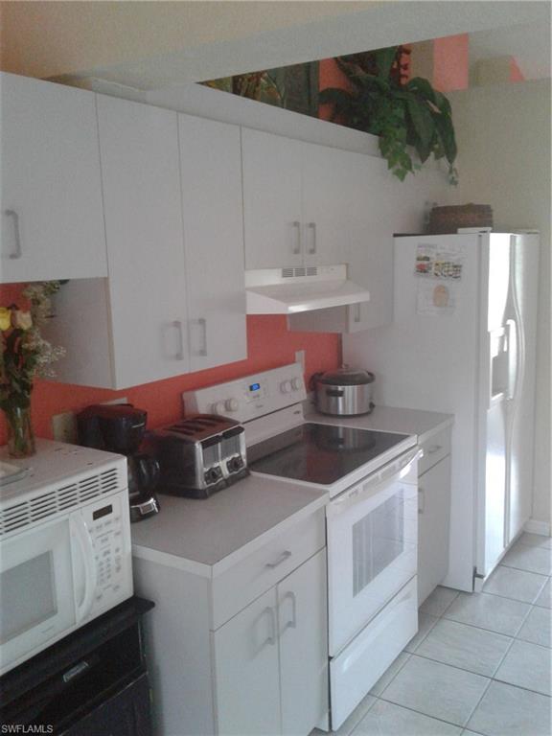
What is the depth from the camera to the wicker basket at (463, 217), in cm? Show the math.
Opposite edges: (426, 221), (492, 216)
Real span parallel to the image plane: about 32.6 cm
Span in the image = sqrt((492 - 426)^2 + (221 - 216)^2) = 66 px
Focal length: about 700 px
Distance from the camera = focal length * real span / span in the image = 700 * 32.6 / 66 = 345.8 cm
